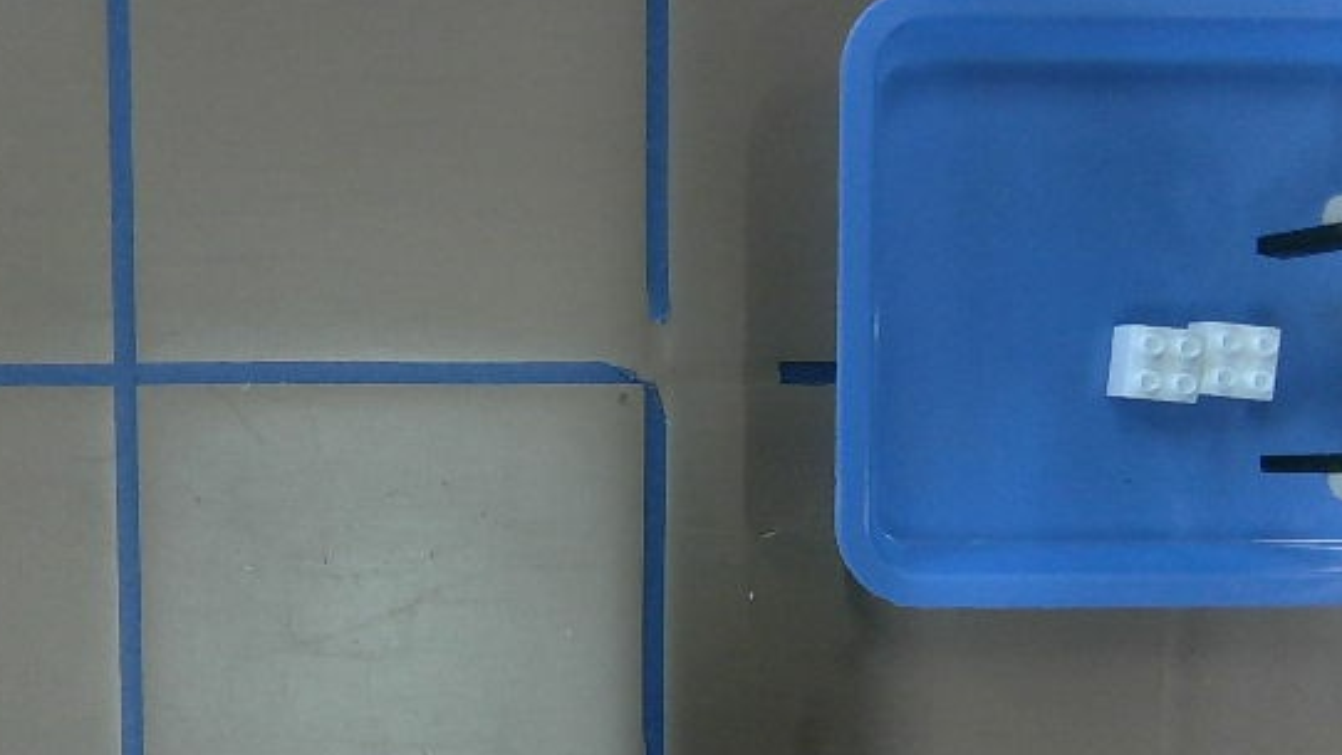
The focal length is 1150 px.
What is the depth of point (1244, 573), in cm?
49.8
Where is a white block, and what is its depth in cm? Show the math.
Location: (1155, 362)
Edges: (1110, 359), (1198, 367)
Size in the image = √((1198 − 1110)² + (367 − 359)²) = 88 px
True size ≈ 3.7 cm
Distance = focal length × true size ÷ size in the image = 1150 × 3.7 ÷ 88 = 48.4 cm
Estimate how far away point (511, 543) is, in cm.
52.3
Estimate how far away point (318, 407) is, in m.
0.518
